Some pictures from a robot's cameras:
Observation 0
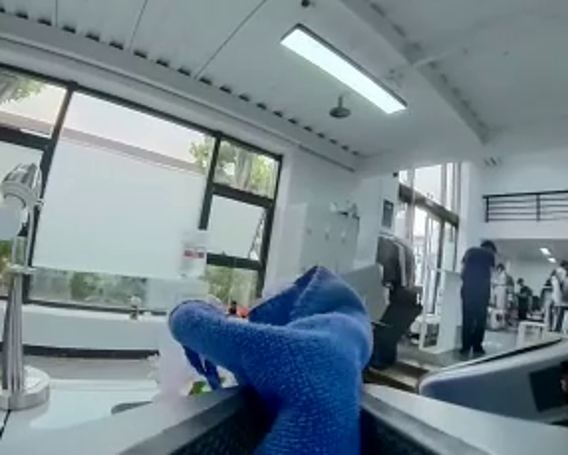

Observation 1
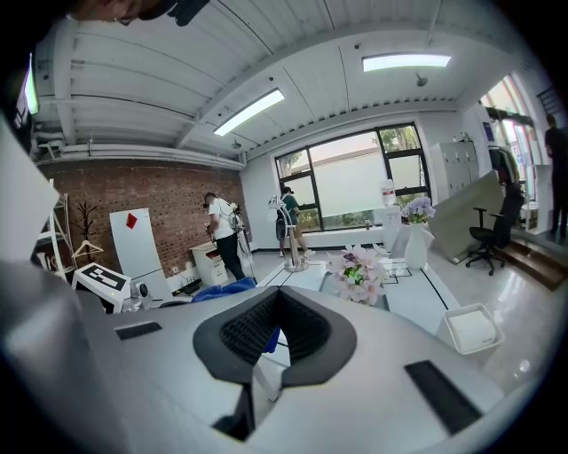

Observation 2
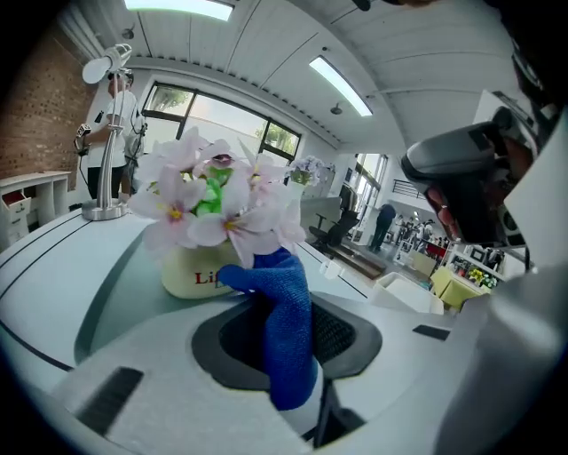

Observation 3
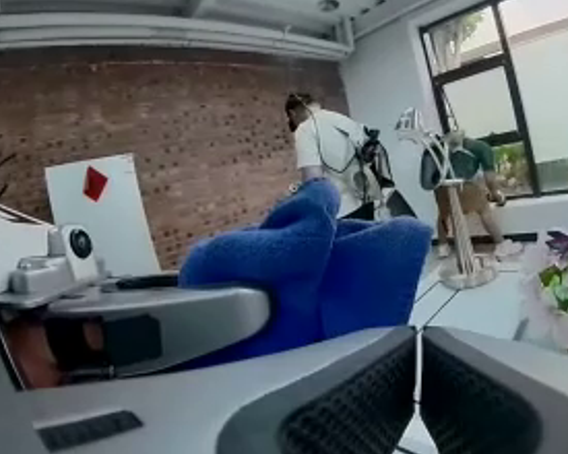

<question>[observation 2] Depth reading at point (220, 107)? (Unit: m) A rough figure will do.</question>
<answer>2.1</answer>
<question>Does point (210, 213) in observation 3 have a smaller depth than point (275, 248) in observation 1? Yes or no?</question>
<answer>Yes.</answer>
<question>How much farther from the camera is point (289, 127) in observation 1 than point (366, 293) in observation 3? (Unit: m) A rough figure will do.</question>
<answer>2.5</answer>
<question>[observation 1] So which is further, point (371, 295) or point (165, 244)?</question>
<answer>point (165, 244)</answer>
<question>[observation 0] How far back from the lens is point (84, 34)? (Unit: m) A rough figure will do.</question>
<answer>2.3</answer>
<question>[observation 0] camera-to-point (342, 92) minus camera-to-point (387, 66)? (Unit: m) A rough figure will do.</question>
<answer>0.5</answer>
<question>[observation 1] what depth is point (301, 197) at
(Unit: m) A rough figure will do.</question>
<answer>3.4</answer>
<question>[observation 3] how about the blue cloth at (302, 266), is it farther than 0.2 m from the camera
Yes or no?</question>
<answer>No.</answer>
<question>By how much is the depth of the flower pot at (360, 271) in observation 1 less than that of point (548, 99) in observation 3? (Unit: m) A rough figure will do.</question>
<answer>1.7</answer>
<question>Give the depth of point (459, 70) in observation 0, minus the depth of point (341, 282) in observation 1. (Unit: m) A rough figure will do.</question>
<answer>1.8</answer>
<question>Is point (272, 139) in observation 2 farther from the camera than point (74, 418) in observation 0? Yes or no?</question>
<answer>Yes.</answer>
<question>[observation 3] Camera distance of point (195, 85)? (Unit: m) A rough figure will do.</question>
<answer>2.9</answer>
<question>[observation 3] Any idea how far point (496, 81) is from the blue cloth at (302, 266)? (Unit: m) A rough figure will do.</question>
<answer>3.4</answer>
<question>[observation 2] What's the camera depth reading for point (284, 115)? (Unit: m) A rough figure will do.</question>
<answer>2.5</answer>
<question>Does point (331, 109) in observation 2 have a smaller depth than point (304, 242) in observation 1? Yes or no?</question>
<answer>Yes.</answer>
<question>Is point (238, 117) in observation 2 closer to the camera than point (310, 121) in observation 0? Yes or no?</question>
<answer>Yes.</answer>
